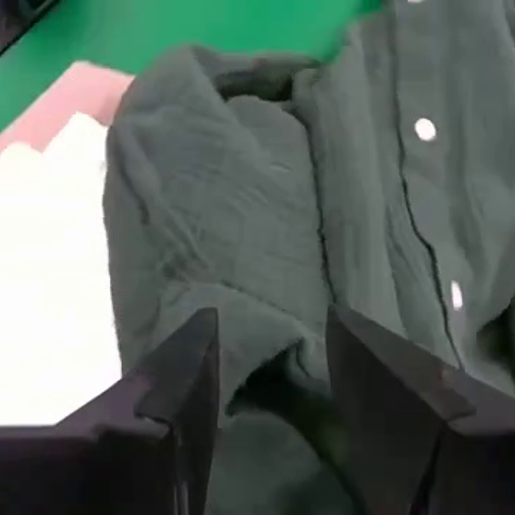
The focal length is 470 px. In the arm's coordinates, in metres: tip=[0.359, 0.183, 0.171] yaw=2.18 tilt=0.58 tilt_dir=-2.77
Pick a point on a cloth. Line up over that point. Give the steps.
Cloth: at (349, 180)
Spot straight below the gripper: (196, 347)
Error right in the picture ≈ 0.060 m
Error up in the picture ≈ 0.073 m
Picture right, in the arm's axes = (cos(yaw), sin(yaw)) = (cos(2.18), sin(2.18)) = (-0.572, 0.820)
Picture up, in the arm's axes = (-sin(yaw), cos(yaw)) = (-0.820, -0.572)
Move = error right * picture right + error up * picture up = 0.060 * (-0.572, 0.820) + 0.073 * (-0.820, -0.572) = (-0.094, 0.007) m
New position = tip + move = (0.359, 0.183) + (-0.094, 0.007) = (0.265, 0.190) m
Distance to move = sqrt((-0.094)^2 + 0.007^2) = 0.094 m
Lined up to begin with (within 0.02 m)? 0.094 >= 0.02, so no
